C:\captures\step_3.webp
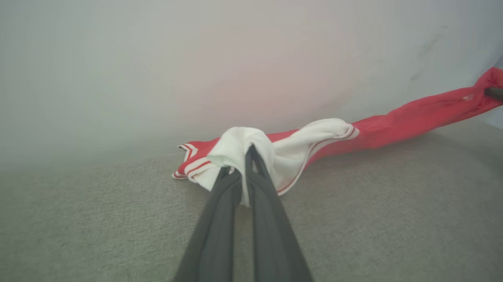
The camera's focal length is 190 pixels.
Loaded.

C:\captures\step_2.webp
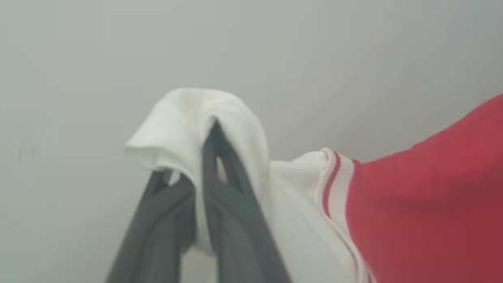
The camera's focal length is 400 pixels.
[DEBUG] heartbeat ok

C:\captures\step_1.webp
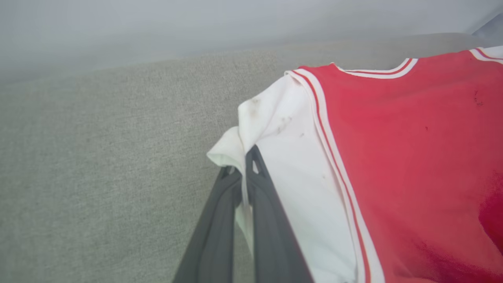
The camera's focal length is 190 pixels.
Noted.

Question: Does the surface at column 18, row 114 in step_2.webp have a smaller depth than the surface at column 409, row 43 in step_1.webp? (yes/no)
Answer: No.

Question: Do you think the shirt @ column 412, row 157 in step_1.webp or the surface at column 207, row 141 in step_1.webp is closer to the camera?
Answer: The surface at column 207, row 141 in step_1.webp.

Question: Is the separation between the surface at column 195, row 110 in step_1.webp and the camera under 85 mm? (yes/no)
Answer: No.

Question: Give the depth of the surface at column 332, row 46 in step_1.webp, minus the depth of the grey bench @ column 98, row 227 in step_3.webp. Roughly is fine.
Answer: 140 mm.

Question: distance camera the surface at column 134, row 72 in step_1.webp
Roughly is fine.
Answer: About 219 mm.

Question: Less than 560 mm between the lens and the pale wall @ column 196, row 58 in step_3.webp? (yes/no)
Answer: Yes.

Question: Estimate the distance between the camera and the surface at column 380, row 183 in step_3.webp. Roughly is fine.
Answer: About 210 mm.

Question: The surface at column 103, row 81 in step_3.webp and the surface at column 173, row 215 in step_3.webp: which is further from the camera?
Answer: The surface at column 103, row 81 in step_3.webp.

